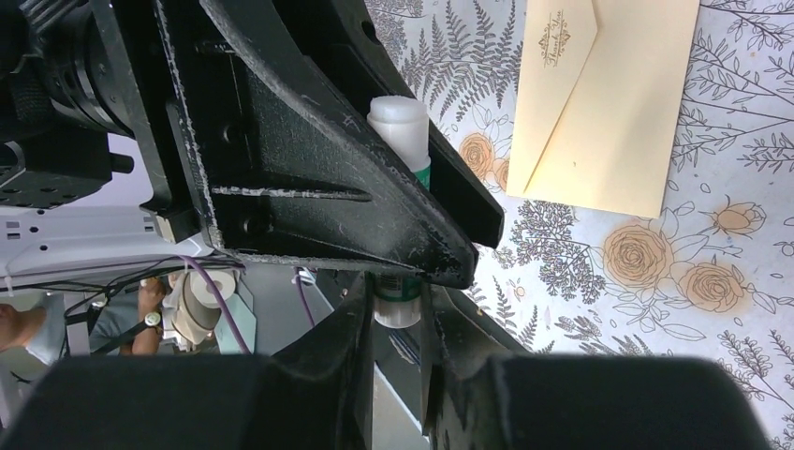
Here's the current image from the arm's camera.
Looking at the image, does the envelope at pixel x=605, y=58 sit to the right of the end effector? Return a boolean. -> true
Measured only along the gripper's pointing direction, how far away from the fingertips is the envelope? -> approximately 16.3 cm
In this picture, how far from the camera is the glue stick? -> approximately 10.8 cm
